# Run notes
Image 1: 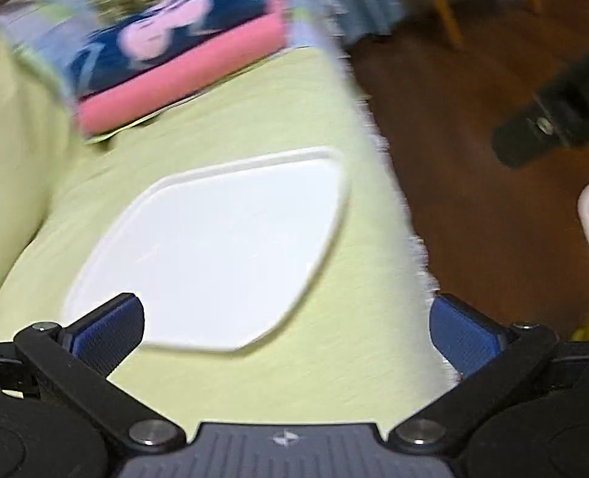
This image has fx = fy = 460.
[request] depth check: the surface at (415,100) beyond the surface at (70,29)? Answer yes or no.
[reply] Yes
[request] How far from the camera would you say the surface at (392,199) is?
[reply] 46.2 centimetres
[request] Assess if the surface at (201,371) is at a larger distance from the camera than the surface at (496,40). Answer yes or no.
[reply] No
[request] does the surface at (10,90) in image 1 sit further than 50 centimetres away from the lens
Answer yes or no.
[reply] Yes
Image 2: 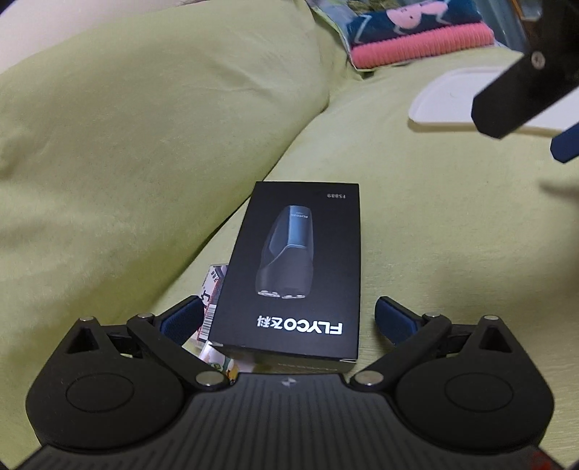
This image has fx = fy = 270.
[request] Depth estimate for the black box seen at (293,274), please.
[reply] 15.0 centimetres
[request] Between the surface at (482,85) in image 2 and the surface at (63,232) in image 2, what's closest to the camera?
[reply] The surface at (63,232) in image 2
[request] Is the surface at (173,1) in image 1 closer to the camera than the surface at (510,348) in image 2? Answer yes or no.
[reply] No
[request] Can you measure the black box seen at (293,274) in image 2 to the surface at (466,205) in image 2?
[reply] 13.6 centimetres
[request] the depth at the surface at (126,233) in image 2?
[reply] 29.5 centimetres
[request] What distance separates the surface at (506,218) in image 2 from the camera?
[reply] 14.0 centimetres
